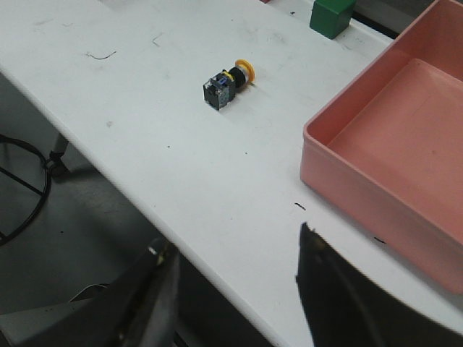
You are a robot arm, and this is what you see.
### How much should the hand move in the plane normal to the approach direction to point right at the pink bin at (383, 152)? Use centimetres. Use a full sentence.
The sideways and vertical offset from the gripper's axis to the pink bin at (383, 152) is 19.7 cm right and 7.8 cm down.

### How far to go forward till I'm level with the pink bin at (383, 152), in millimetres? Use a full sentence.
For the fingertips to be even with the pink bin at (383, 152), the arm must advance 351 mm.

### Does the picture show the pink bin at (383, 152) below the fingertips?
No.

